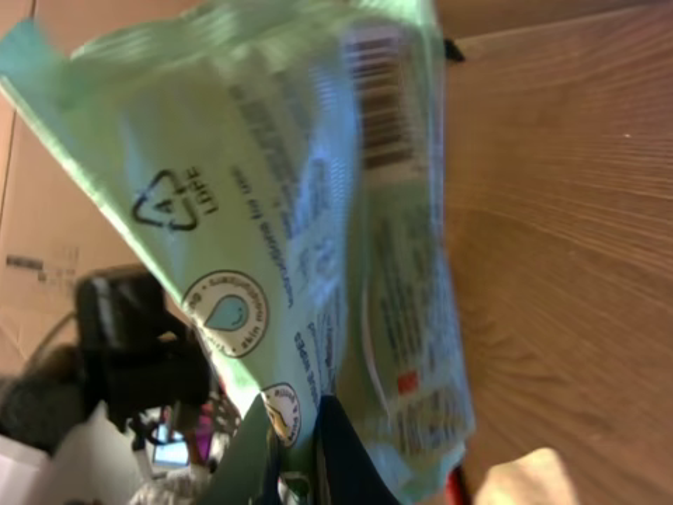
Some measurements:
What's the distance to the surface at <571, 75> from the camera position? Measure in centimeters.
Close to 37.9 centimeters.
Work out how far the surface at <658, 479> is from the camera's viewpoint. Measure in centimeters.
The camera is 24.6 centimeters from the surface at <658, 479>.
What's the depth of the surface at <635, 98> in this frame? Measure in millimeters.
I'd estimate 313 millimeters.
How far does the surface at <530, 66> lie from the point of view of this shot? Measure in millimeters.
Depth: 438 millimeters.
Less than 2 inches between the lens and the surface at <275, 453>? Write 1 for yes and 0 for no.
0
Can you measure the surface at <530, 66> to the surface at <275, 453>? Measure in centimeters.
It's about 46.2 centimeters.
